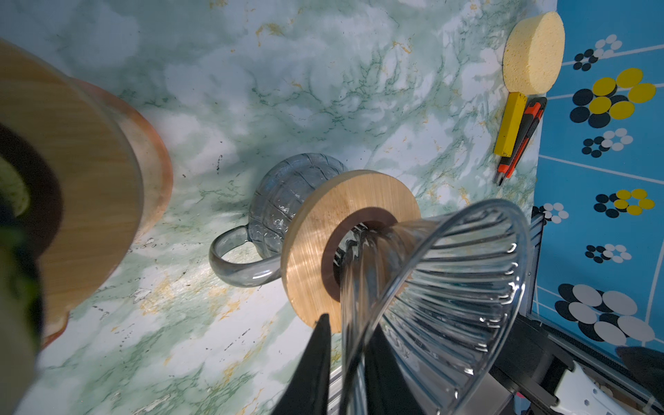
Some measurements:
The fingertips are 14.8 cm off the table.
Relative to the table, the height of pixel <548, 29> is 3.4 cm.
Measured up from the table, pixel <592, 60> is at 3.9 cm.
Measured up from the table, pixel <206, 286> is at 0.0 cm.
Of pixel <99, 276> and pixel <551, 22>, pixel <99, 276> is higher.
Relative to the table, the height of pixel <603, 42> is 4.8 cm.
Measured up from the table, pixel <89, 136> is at 9.9 cm.
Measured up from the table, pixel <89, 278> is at 9.9 cm.
